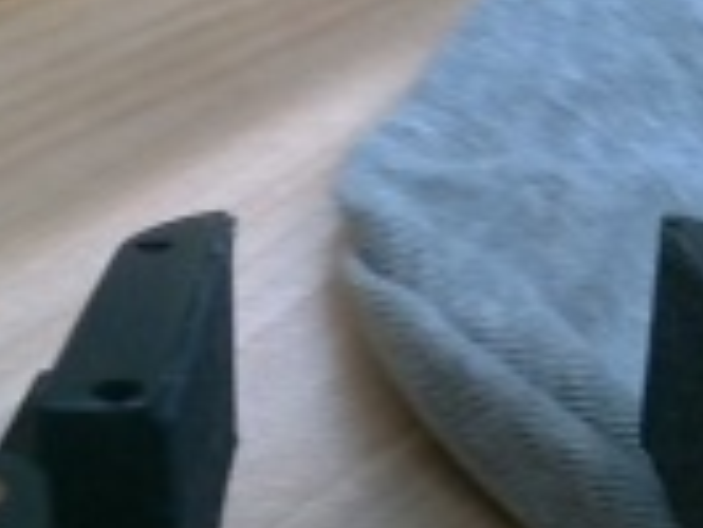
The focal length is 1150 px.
Query: what depth is the spot at pixel (x=700, y=366) at
Answer in cm.
Result: Approximately 8.8 cm.
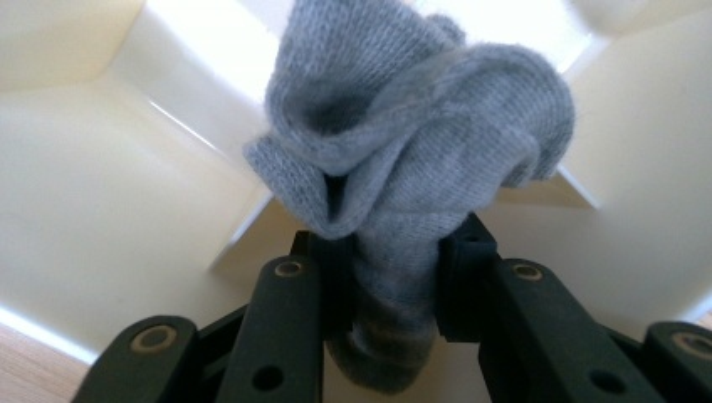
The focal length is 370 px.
Query: what depth is the spot at pixel (x=696, y=193) at
Answer in cm.
Result: Approximately 7.1 cm.
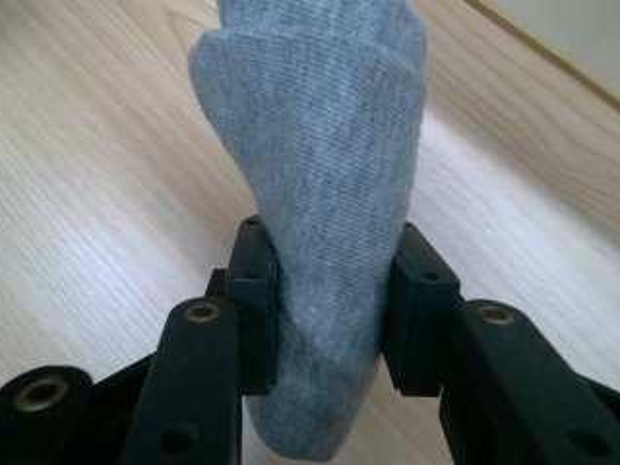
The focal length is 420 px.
Query: what depth is the spot at pixel (x=363, y=409) at
Answer in cm.
Result: Approximately 12.9 cm.
